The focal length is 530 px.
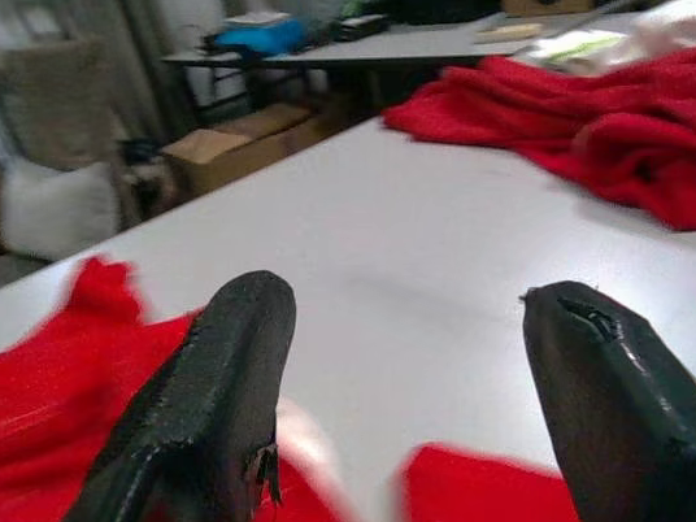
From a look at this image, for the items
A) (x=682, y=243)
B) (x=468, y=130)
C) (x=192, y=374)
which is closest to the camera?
(x=192, y=374)

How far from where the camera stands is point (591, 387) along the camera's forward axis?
0.07 m

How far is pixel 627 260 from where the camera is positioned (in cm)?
35.0

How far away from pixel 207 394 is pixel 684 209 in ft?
1.28

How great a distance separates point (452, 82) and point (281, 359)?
1.879 ft

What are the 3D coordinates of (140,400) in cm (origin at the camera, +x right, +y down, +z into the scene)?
(-2.5, 1.7, 6.5)

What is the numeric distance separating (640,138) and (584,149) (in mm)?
54

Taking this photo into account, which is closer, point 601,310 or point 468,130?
point 601,310

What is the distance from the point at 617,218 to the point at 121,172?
0.97 m

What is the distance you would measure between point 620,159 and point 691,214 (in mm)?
75

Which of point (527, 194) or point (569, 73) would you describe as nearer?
point (527, 194)

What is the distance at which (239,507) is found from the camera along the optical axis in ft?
0.22

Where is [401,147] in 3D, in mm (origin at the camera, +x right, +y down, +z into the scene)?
(62, -130, 604)

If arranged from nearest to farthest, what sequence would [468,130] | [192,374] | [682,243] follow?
1. [192,374]
2. [682,243]
3. [468,130]

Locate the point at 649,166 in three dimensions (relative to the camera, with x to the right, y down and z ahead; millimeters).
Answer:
(226, -71, 386)

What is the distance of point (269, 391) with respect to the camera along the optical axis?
3.24 inches

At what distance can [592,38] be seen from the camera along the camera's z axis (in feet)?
2.37

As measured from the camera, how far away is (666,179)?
370 mm

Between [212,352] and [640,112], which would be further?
[640,112]

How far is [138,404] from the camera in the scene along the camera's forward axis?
6.4 centimetres

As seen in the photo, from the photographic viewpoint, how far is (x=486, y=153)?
545 millimetres

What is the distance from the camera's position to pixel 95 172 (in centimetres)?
105.1

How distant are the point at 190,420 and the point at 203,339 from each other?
0.01 meters
